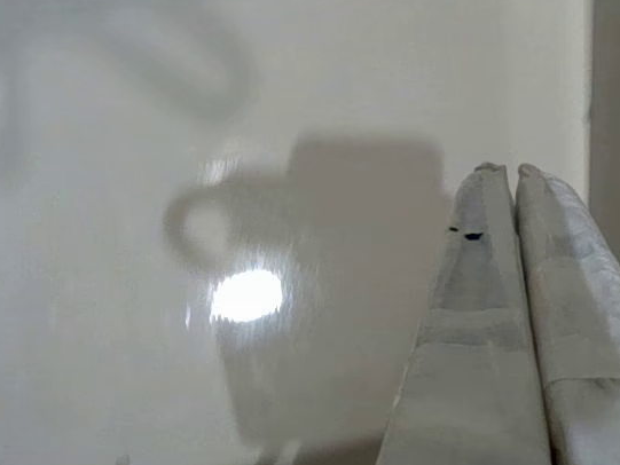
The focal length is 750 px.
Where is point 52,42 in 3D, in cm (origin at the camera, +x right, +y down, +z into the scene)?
(-6.8, -5.2, 21.9)

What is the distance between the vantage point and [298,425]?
281 millimetres

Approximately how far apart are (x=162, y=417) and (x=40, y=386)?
1.56 inches

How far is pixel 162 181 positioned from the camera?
0.782ft

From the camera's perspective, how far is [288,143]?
239 millimetres

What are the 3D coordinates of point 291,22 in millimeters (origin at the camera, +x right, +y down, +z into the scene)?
(-5, -62, 225)

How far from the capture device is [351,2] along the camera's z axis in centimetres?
22.5

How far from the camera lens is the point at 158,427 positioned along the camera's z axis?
0.889 feet

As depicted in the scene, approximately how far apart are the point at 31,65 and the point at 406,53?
4.17 inches

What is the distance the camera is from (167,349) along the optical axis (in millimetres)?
261

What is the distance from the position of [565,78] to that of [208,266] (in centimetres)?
13.4

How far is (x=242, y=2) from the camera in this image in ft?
0.73

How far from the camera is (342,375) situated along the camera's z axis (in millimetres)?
276

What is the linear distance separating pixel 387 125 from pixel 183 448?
0.13 meters

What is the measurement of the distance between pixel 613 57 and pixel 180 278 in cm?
15.8

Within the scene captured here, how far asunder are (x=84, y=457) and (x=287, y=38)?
156 mm

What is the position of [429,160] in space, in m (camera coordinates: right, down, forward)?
(0.040, -0.024, 0.248)

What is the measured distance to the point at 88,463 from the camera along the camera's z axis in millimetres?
271
